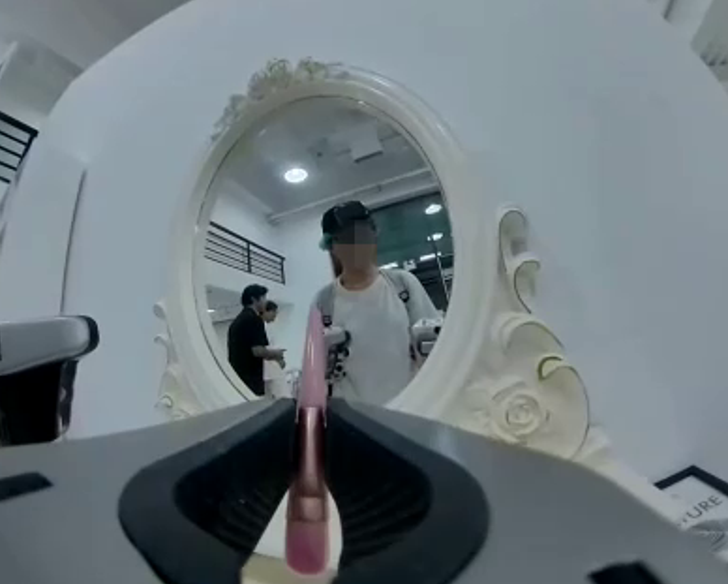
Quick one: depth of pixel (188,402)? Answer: Approx. 0.418 m.
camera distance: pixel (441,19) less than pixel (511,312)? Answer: No.
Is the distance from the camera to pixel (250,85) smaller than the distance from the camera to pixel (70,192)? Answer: Yes.
